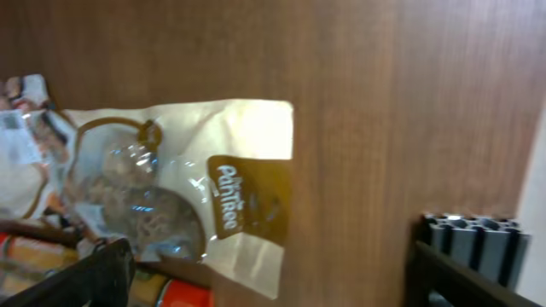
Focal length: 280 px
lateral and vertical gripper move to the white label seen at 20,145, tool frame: Left 23 cm, then down 3 cm.
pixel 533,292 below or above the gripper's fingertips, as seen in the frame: Below.
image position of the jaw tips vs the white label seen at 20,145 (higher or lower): Lower.
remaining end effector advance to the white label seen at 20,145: 16 cm.
